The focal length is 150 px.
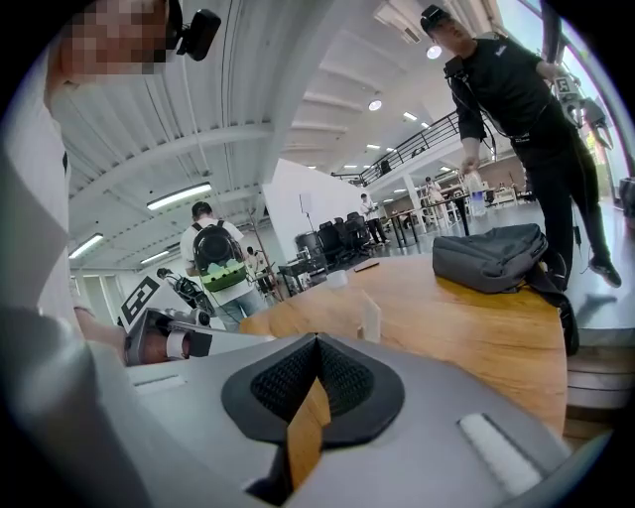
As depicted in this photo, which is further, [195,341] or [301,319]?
[301,319]

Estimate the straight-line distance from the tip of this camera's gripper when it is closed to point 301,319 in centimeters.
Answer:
48.4

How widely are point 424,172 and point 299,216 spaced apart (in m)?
4.76

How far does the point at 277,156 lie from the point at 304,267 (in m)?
1.91

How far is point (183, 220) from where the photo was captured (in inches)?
124.77

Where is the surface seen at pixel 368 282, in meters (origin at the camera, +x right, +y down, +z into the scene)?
(0.242, 0.117, 0.682)

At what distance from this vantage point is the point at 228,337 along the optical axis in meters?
0.11

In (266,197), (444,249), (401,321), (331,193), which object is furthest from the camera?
(331,193)

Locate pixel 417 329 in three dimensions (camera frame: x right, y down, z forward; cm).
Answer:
(22.4, 16.2, 28.1)

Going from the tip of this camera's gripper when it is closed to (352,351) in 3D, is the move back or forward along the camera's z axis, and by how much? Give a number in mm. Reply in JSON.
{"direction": "back", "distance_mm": 31}

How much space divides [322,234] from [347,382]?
3.43 m

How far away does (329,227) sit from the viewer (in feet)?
11.20

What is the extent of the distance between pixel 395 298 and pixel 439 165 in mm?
6018

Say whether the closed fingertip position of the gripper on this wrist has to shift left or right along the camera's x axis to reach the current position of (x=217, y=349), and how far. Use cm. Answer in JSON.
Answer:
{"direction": "left", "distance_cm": 7.8}

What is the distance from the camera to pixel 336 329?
408 millimetres

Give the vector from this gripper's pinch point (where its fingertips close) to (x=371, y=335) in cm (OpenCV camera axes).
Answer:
(9.8, 7.9, 12.1)

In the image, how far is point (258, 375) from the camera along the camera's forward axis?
0.05 metres

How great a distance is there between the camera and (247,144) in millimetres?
1902

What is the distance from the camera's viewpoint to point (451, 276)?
37.6 centimetres

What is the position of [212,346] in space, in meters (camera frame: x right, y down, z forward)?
(-0.089, 0.076, 0.102)

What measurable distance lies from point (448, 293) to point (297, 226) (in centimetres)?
324.2

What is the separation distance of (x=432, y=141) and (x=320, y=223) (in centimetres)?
470.3

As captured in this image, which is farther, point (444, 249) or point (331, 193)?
point (331, 193)

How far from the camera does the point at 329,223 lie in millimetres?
3418

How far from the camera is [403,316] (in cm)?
35.0

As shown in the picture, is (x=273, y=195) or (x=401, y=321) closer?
(x=401, y=321)

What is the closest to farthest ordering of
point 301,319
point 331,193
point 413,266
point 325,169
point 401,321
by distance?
point 401,321
point 301,319
point 413,266
point 331,193
point 325,169
